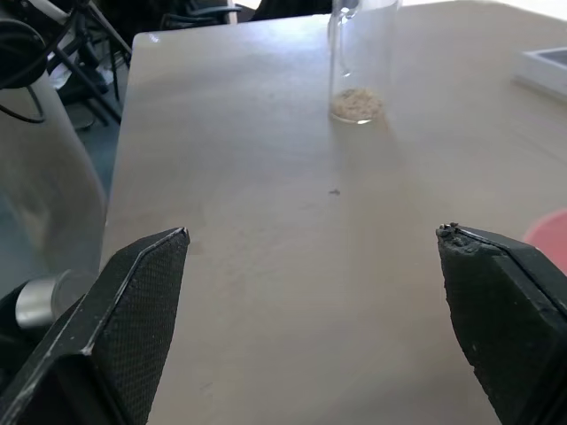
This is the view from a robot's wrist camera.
In this picture, how far from the camera is the mug at (x=359, y=43)?
Answer: 34.0 centimetres from the camera.
So how far away from us is the spot at (x=466, y=347) in this picture?
Answer: 8.3 centimetres.
How far is the spot at (x=388, y=150) located from the mug at (x=359, y=43)?
Answer: Looks like 10.9 centimetres.
Need depth of the spot at (x=388, y=150) from the camera.
Answer: About 33.8 centimetres.
More than 10 centimetres between the camera and the spot at (x=154, y=355)? (yes/no)
Answer: no
Let me know the depth of the spot at (x=496, y=291).
Answer: About 7.1 centimetres from the camera.
In this image, is the spot at (x=544, y=146) over 20 centimetres away from the camera? (yes/no)
Answer: yes
Estimate the camera's range to the spot at (x=54, y=297).
Answer: 39.1 centimetres.
